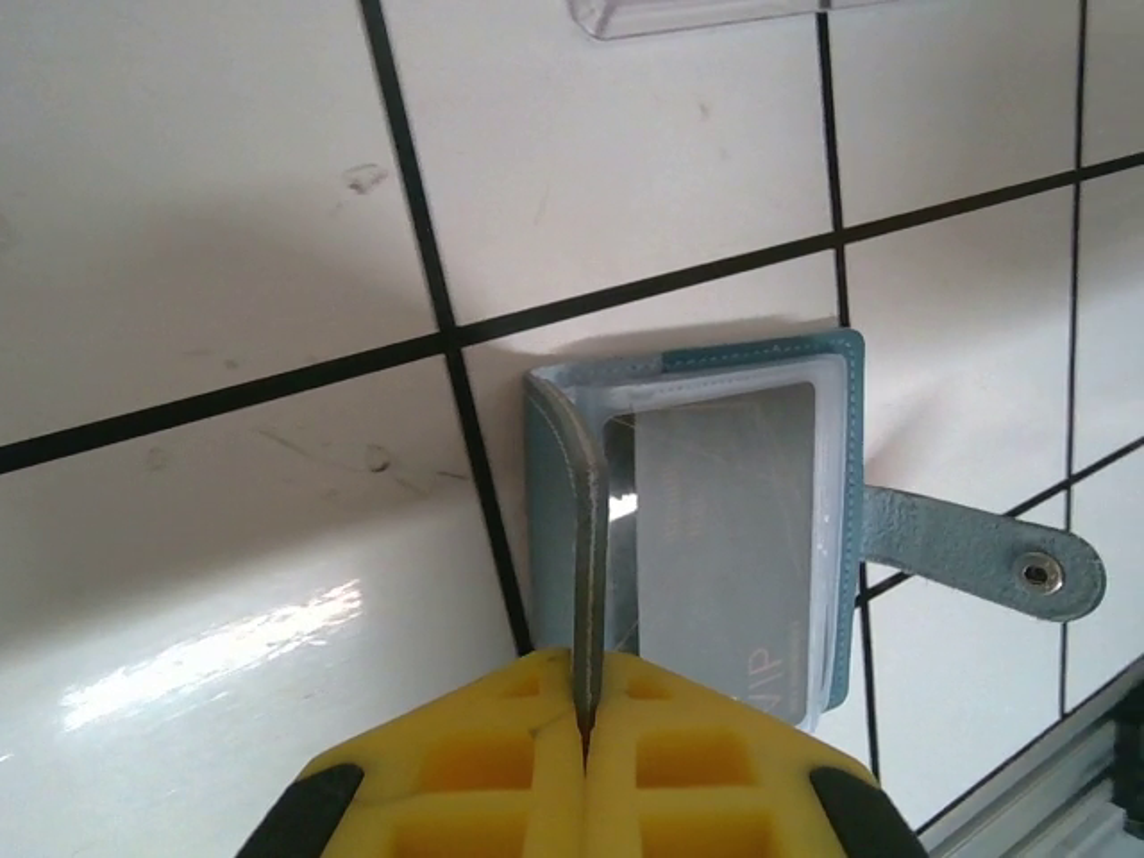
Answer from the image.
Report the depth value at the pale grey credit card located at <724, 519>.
Estimated at 0.151 m.
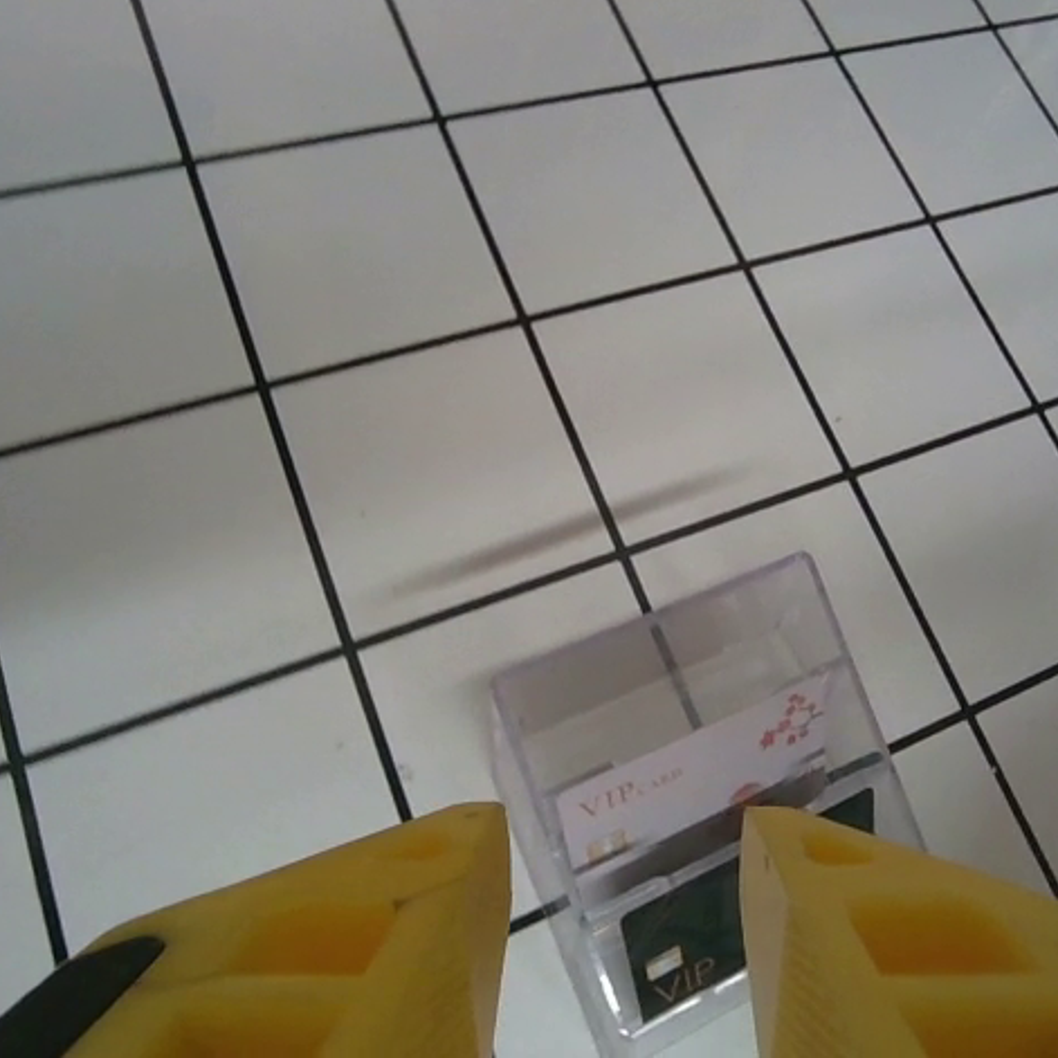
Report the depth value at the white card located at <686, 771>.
Estimated at 0.249 m.
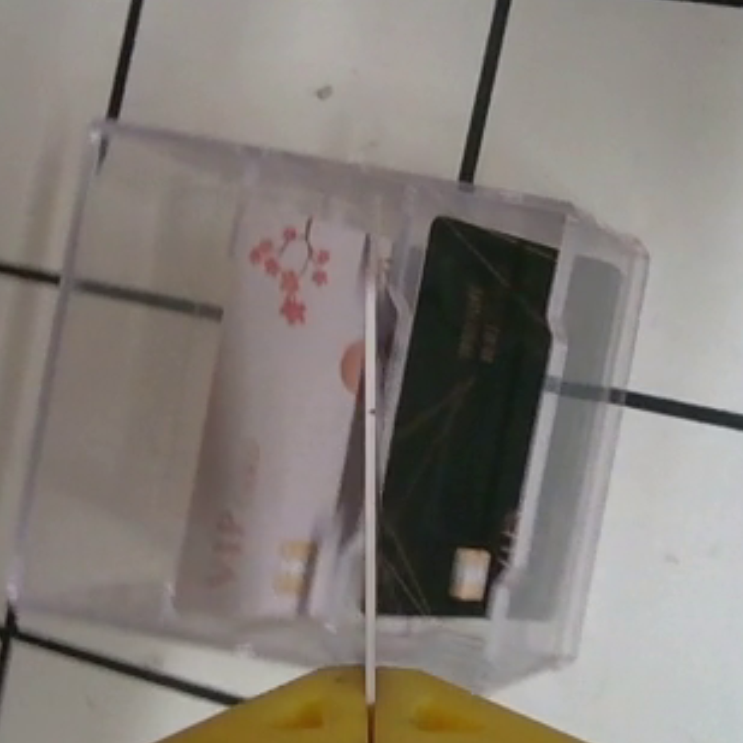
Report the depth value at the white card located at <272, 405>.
Estimated at 0.200 m.
